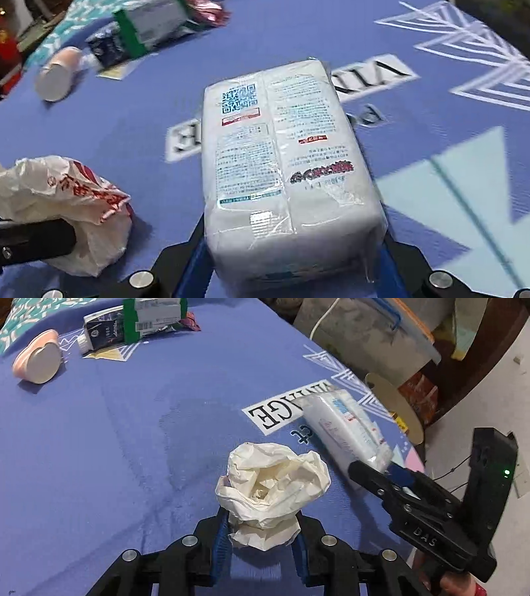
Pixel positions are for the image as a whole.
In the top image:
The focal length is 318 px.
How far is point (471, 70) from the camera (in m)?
0.184
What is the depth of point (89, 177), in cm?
14.1
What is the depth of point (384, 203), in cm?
13.8
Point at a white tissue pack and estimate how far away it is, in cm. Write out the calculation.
Pixel: (284, 168)
Opposite edges: (204, 204), (361, 153)
Apparent size = sqrt((361 - 204)^2 + (204 - 153)^2) = 165 px
Real size: about 5.9 cm
Depth = focal length * real size / apparent size = 318 * 5.9 / 165 = 11.4 cm
